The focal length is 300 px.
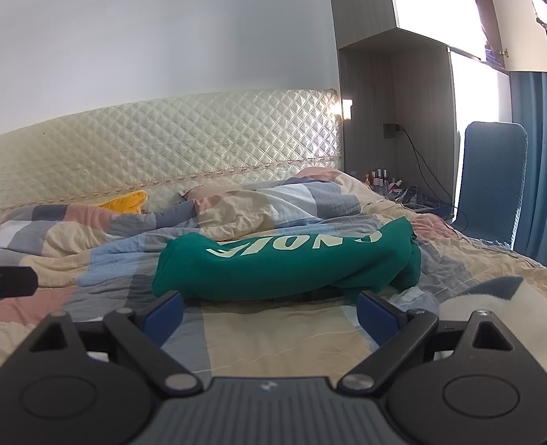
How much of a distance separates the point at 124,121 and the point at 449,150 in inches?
58.90

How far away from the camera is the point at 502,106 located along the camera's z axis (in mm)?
1300

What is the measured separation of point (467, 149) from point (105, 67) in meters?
1.721

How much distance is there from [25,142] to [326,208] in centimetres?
133.5

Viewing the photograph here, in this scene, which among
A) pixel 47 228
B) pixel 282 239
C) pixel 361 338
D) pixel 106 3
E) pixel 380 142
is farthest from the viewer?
pixel 380 142

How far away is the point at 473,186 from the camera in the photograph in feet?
3.673

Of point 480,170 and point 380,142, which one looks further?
point 380,142

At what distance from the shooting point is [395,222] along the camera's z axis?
57.6 cm

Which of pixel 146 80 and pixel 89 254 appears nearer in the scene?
pixel 89 254

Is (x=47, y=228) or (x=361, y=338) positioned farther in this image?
(x=47, y=228)

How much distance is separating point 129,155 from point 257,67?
0.743m

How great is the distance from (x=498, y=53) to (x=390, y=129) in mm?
963

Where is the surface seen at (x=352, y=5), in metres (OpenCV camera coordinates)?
(0.402, -1.099, 1.206)

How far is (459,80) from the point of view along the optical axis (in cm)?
115.3

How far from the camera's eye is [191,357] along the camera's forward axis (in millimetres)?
413

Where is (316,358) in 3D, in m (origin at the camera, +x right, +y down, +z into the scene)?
(0.057, 0.179, 0.365)

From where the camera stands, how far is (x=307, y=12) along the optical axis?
1357 mm

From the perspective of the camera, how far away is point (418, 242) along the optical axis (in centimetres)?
66.5

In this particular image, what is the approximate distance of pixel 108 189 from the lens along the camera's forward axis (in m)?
1.151

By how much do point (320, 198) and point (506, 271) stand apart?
2.039ft

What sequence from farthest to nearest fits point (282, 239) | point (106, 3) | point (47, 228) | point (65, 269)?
point (106, 3) > point (47, 228) > point (65, 269) > point (282, 239)

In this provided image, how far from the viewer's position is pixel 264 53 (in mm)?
1350

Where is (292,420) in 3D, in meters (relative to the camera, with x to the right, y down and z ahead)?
(0.003, 0.035, 0.045)
